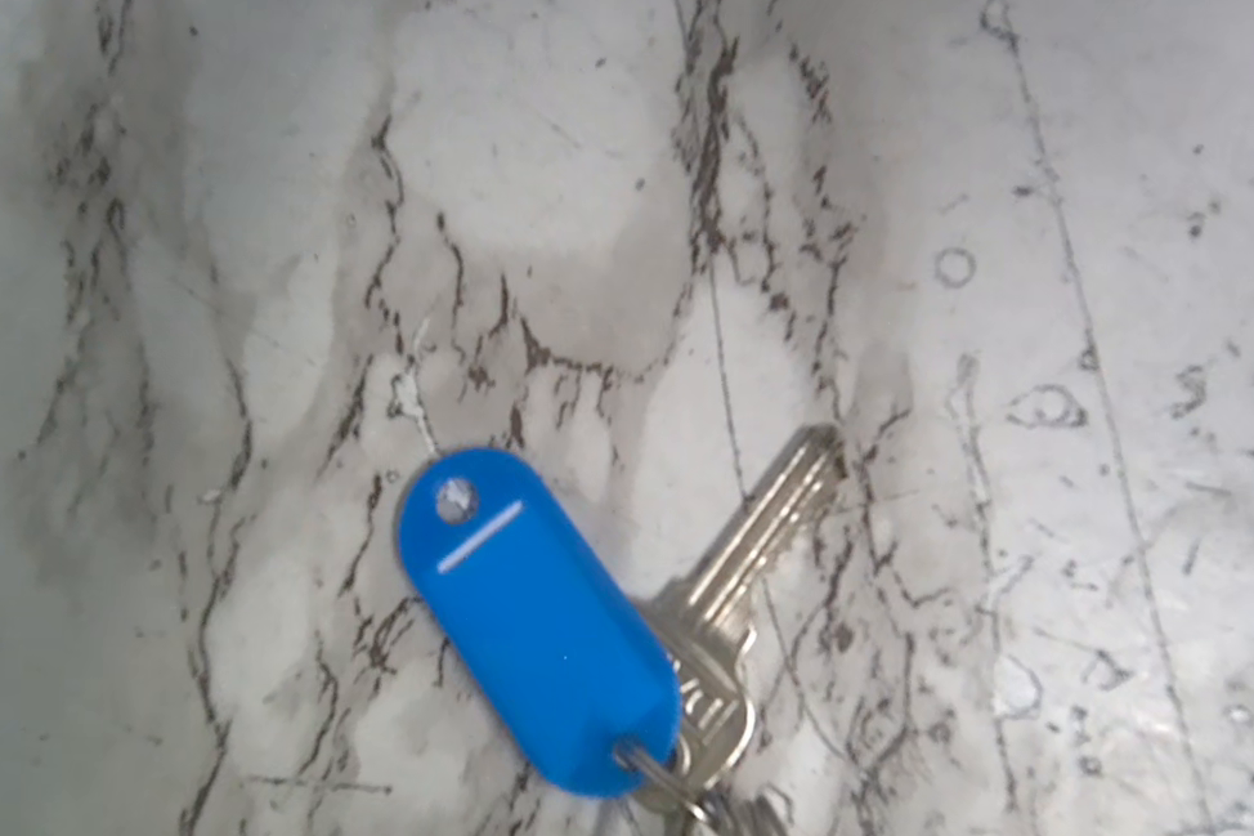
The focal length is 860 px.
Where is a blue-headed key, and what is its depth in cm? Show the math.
Location: (554, 640)
Opposite edges: (435, 463), (621, 743)
Apparent size = √((621 − 435)² + (743 − 463)²) = 336 px
Real size ≈ 4.3 cm
Distance = focal length × real size ÷ apparent size = 860 × 4.3 ÷ 336 = 11.0 cm
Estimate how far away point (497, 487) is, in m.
0.118
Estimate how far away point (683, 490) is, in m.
0.120
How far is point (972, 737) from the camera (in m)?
0.114
